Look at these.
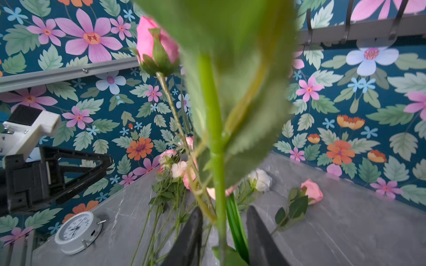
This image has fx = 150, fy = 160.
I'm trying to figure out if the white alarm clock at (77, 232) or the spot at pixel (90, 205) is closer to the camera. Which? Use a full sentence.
In the depth comparison of the white alarm clock at (77, 232) and the spot at pixel (90, 205), the closer one is the white alarm clock at (77, 232).
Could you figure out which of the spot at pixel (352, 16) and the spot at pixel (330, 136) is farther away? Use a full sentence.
Comparing the spot at pixel (352, 16) with the spot at pixel (330, 136), the object at greater depth is the spot at pixel (330, 136).
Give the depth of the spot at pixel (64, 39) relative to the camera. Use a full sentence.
From the viewpoint of this photo, the spot at pixel (64, 39) is 40.9 cm away.
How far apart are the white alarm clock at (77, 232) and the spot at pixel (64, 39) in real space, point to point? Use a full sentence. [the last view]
Between the white alarm clock at (77, 232) and the spot at pixel (64, 39), the distance is 48.7 cm.
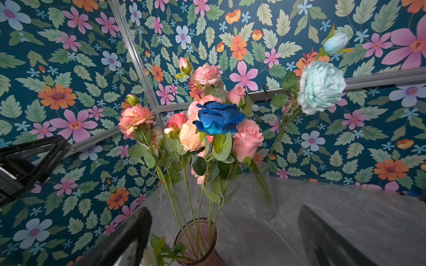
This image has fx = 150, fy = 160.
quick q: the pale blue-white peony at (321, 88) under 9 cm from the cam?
no
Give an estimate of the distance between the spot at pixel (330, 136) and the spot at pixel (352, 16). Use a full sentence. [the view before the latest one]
Between the spot at pixel (330, 136) and the spot at pixel (352, 16), the distance is 29.4 cm.
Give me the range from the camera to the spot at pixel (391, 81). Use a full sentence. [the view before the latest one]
In camera coordinates, the spot at pixel (391, 81) has a depth of 33.8 cm.
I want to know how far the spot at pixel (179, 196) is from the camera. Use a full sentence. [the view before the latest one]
The spot at pixel (179, 196) appears at a camera distance of 46.5 cm.
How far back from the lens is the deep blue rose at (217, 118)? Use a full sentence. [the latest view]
In camera coordinates, the deep blue rose at (217, 118) has a depth of 19.0 cm.
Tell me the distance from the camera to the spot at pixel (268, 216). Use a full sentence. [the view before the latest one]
The z-distance from the camera to the spot at pixel (268, 216) is 40.8 cm.
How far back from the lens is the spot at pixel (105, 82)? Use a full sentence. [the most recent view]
The distance from the camera to the spot at pixel (105, 82) is 72.8 cm.
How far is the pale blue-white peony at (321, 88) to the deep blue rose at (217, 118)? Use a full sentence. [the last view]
The deep blue rose at (217, 118) lies at a distance from the pale blue-white peony at (321, 88) of about 16.2 cm.
